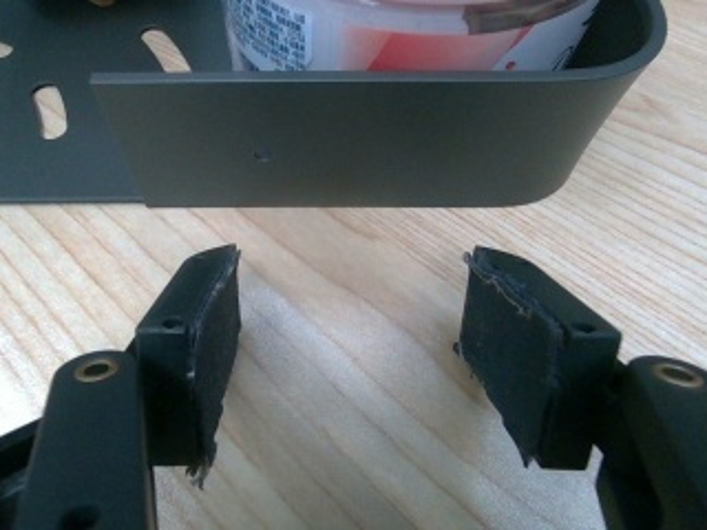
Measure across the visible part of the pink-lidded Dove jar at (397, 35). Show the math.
True size ~ 7.8 cm
Opposite edges: (230, 35), (582, 35)
Size in the image = 582 - 230 = 352 px
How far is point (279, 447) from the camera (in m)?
0.10
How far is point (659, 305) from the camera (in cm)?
11.3
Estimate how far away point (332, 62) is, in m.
0.10
